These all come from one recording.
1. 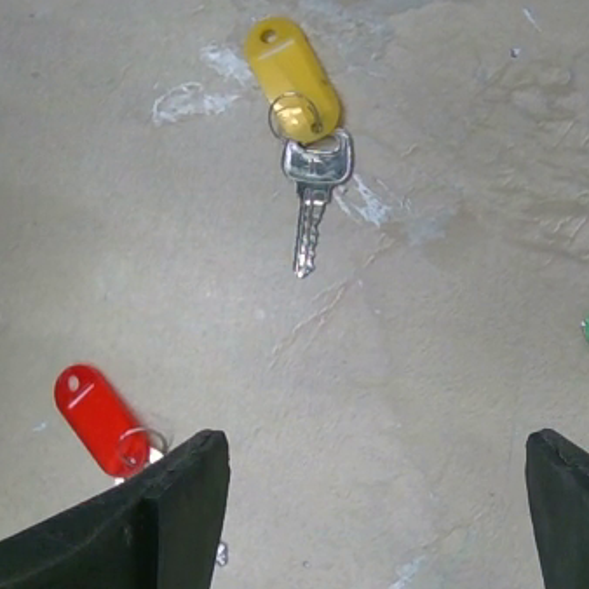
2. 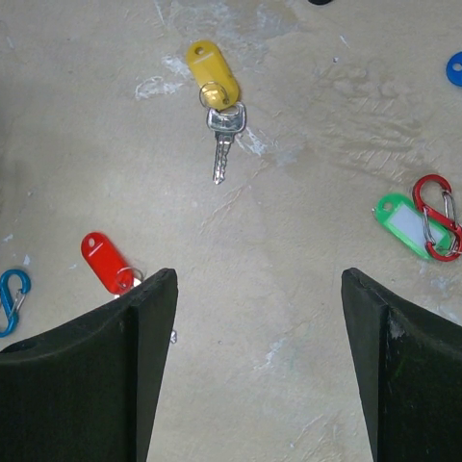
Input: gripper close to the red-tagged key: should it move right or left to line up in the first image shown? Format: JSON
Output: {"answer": "left"}
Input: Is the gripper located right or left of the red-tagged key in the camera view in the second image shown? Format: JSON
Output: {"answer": "right"}
